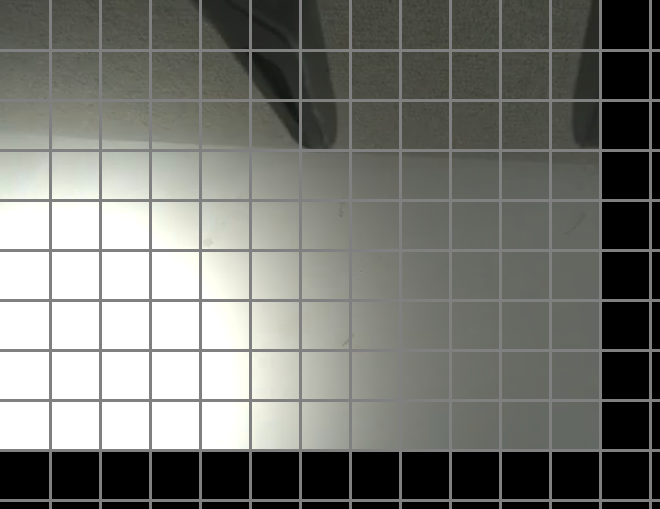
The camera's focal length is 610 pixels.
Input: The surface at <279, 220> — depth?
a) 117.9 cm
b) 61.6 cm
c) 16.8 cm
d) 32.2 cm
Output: b)
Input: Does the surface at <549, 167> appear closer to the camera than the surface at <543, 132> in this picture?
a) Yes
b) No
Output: b)
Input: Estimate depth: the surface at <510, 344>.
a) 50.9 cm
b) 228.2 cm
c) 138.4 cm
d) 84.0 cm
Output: a)
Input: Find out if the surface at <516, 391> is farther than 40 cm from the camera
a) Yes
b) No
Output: a)
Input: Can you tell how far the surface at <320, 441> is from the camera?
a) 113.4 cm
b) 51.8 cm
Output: b)
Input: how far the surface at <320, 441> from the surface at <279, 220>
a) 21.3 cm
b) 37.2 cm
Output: a)
